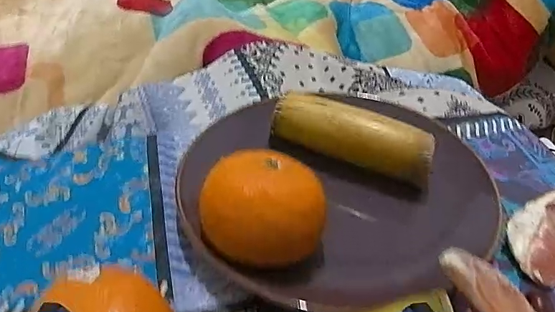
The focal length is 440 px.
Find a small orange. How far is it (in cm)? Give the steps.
Position in the image: (261, 203)
Endpoints: (198, 208), (325, 208)
Span in the image = 325 - 198 = 127 px
Actual span ~ 5.9 cm
Distance = focal length * actual span / span in the image = 440 * 5.9 / 127 = 20.4 cm
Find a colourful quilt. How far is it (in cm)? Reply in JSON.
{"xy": [18, 35], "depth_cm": 51.2}
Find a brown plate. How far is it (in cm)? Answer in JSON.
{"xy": [388, 232], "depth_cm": 24.0}
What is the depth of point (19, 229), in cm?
25.3
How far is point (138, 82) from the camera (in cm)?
46.4
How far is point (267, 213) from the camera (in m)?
0.195
